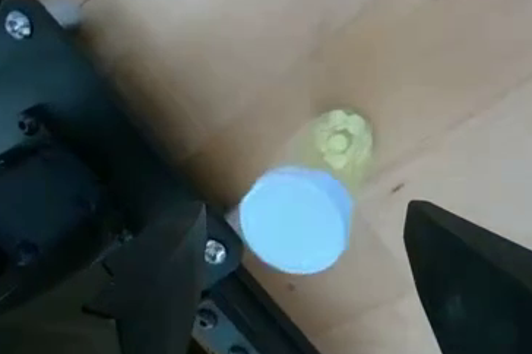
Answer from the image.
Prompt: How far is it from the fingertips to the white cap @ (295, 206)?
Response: 0.5 centimeters

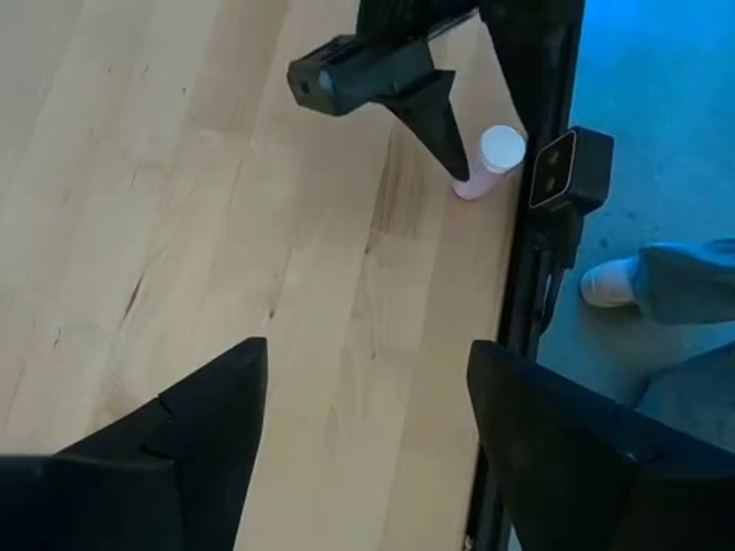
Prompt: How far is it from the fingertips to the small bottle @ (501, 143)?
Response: 21.9 centimeters

